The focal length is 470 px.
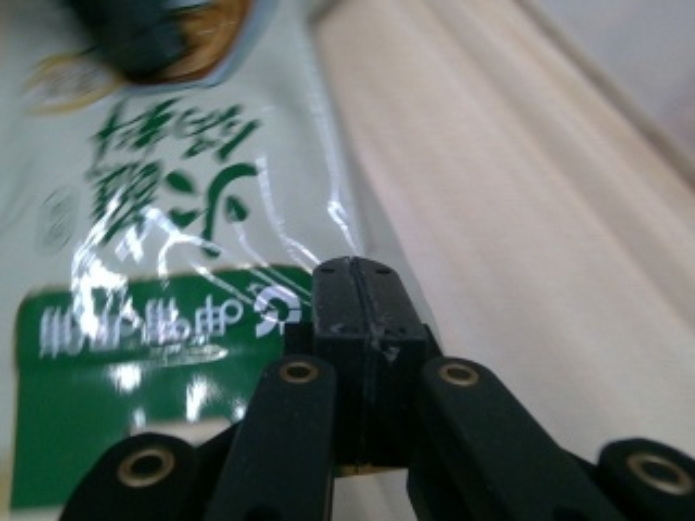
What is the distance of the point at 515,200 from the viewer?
14.0cm

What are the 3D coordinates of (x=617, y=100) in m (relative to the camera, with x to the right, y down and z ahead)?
(0.084, -0.050, 0.155)

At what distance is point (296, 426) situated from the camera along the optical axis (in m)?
0.058

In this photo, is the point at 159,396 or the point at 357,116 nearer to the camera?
the point at 159,396

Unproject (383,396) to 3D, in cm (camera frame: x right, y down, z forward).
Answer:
(0.5, 2.1, 7.5)

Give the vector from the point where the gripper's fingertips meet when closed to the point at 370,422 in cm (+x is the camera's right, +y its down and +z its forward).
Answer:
(0.5, 1.9, -3.7)

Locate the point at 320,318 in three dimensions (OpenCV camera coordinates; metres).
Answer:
(-0.005, 0.010, 0.078)

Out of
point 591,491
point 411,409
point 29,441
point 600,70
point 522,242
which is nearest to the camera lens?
point 591,491

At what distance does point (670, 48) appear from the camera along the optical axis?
133 mm

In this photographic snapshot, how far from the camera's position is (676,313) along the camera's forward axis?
0.422ft

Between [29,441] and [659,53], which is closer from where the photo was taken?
[29,441]

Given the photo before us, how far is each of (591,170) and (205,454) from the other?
0.135 meters

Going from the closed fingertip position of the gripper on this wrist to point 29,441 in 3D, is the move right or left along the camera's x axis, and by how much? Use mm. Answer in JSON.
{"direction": "left", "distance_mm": 71}

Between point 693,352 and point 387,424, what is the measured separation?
93 mm

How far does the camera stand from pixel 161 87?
0.139m

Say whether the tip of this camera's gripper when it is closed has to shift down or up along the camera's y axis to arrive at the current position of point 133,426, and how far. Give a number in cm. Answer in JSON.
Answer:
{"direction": "down", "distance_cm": 3.0}

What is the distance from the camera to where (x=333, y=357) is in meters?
0.074

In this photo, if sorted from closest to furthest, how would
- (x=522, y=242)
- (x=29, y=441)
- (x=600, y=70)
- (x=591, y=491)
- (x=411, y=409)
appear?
(x=591, y=491), (x=411, y=409), (x=29, y=441), (x=522, y=242), (x=600, y=70)

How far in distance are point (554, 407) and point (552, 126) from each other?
0.086 m

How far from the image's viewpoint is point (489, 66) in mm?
162

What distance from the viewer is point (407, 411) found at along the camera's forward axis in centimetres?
7.5

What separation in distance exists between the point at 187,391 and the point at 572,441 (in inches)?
3.47

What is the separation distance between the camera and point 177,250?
0.112 meters

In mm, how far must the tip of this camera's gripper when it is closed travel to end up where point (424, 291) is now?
25

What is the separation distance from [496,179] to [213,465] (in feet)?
0.375

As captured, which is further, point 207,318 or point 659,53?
point 659,53

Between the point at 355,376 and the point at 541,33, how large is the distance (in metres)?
0.151
